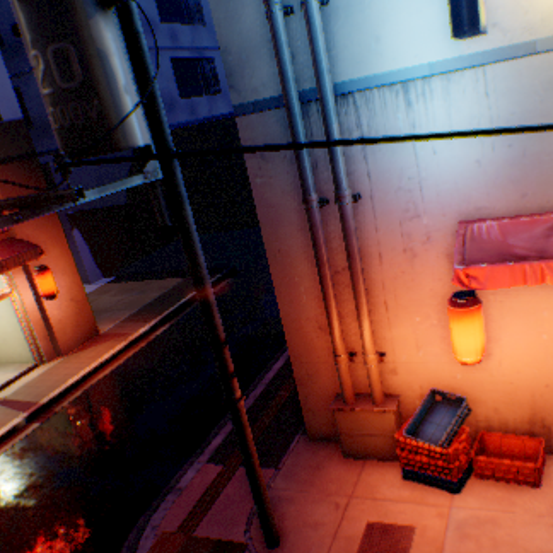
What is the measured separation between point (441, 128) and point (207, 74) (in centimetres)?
2223

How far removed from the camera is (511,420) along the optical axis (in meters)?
8.07

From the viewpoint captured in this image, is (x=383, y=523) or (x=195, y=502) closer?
(x=383, y=523)

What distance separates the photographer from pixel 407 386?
28.2ft

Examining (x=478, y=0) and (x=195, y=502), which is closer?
(x=478, y=0)

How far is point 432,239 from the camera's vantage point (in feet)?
25.0

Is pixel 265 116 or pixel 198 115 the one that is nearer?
pixel 265 116

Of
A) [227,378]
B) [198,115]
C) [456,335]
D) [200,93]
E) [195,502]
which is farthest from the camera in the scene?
[200,93]

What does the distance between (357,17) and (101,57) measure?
367 centimetres

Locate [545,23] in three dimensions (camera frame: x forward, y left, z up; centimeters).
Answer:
(624, -309, 288)

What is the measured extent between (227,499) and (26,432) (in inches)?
259

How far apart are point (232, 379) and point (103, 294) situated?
1718cm

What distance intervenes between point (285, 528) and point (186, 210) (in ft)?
15.9

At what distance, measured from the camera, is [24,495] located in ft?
34.4

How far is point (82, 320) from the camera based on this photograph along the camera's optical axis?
1735cm

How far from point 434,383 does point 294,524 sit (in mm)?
3011

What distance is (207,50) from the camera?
26270mm

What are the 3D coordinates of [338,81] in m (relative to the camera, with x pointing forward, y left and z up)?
(7.40, -0.86, 2.59)

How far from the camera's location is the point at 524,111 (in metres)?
6.62

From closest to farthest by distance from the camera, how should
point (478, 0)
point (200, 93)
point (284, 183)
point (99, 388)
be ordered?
point (478, 0), point (284, 183), point (99, 388), point (200, 93)

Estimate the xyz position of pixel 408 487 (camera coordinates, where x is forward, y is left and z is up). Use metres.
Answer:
(8.02, -2.02, -3.21)

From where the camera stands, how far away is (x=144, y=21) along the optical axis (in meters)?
22.2

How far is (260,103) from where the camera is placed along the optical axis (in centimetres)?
795
